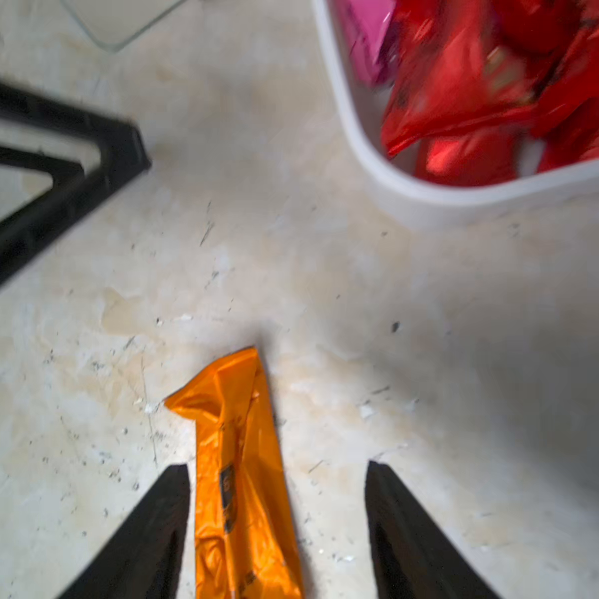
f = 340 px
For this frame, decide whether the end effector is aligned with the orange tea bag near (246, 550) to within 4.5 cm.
No.
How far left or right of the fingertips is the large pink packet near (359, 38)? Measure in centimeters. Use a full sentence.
The sideways correction needed to align the end effector with the large pink packet near (359, 38) is 4.8 cm to the right.
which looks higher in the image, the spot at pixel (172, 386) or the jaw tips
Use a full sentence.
The spot at pixel (172, 386) is higher in the image.
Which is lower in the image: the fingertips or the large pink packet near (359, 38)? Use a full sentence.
The fingertips are lower in the image.
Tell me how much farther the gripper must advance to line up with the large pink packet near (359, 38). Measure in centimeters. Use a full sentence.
The fingertips would draw level with the large pink packet near (359, 38) after a forward move of 14.6 cm.
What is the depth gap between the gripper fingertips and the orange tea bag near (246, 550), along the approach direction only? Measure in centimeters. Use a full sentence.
The remaining forward travel before the fingers are even with the orange tea bag near (246, 550) is 3.0 cm.
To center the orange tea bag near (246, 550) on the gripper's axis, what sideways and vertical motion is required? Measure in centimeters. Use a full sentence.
The in-plane displacement from the gripper axis to the orange tea bag near (246, 550) amounts to 0.8 cm to the left and 8.7 cm down.
